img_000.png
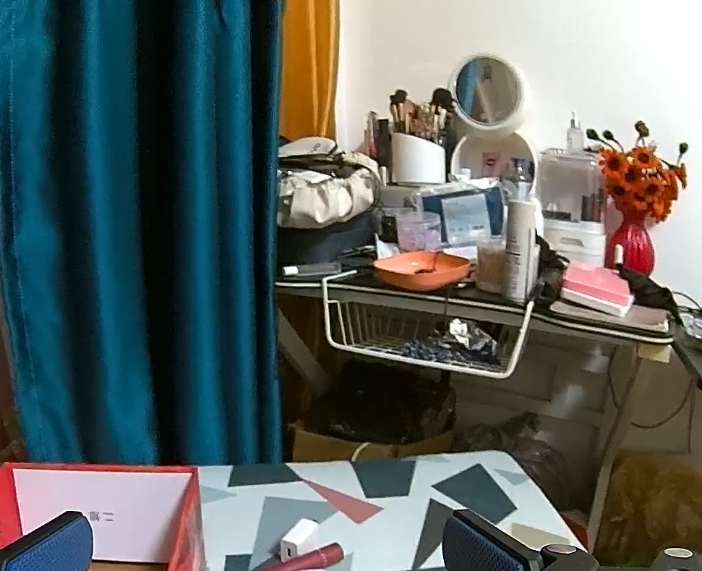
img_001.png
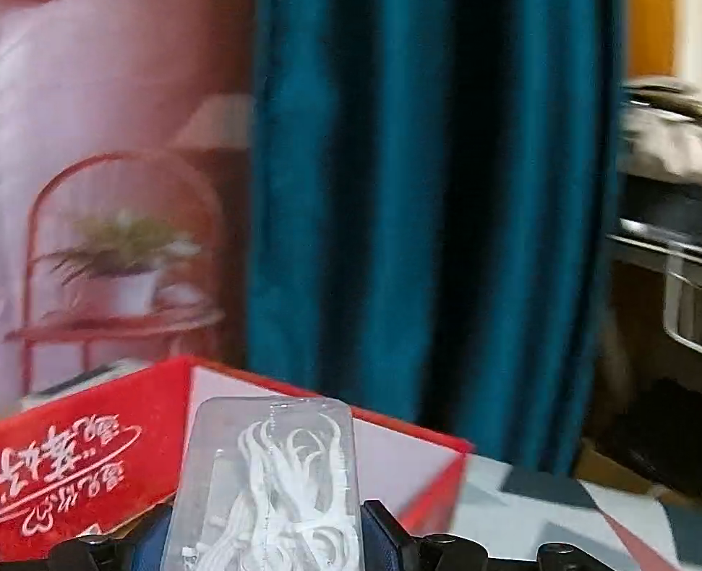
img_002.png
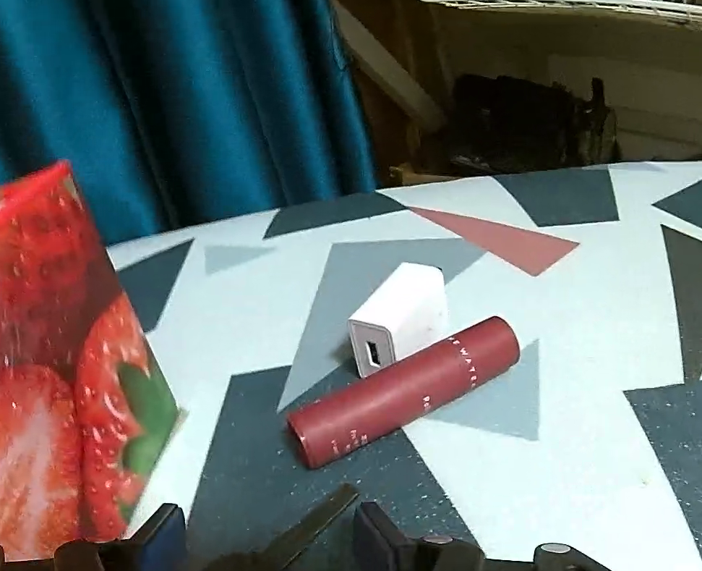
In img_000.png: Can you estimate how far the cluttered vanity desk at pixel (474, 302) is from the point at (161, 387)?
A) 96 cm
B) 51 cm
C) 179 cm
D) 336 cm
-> B
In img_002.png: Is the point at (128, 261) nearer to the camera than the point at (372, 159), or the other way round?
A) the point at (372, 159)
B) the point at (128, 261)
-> B
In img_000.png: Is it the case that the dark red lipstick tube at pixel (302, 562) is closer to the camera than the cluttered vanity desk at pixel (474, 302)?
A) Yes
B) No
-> A
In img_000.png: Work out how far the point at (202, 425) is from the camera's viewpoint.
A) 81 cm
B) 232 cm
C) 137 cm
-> A
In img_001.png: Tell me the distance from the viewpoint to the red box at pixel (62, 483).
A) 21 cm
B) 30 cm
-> B
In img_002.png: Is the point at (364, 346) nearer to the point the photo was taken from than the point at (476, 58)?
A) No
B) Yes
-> B
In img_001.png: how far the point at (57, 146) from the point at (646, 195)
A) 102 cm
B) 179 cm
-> A
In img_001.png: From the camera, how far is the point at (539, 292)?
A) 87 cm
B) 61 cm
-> B
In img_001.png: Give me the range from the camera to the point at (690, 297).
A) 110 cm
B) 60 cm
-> B
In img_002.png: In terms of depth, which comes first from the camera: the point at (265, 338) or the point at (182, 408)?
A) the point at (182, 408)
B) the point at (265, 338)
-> A
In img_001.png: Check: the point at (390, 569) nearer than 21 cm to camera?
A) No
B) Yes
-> B
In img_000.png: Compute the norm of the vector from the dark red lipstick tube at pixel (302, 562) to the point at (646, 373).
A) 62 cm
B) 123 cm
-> A
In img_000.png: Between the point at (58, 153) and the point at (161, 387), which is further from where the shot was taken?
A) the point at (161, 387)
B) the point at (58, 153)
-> A
